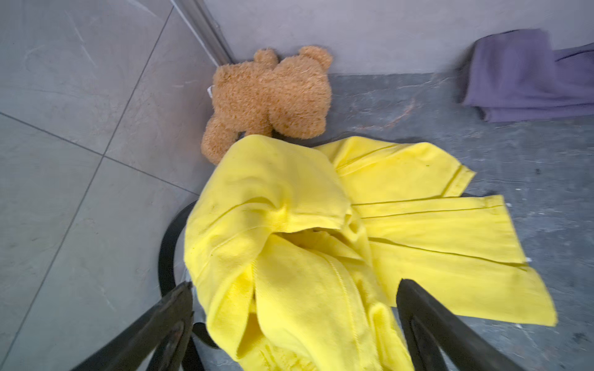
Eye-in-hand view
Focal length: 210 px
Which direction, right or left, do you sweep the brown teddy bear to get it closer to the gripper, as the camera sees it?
right
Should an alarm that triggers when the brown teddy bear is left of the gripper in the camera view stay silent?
no
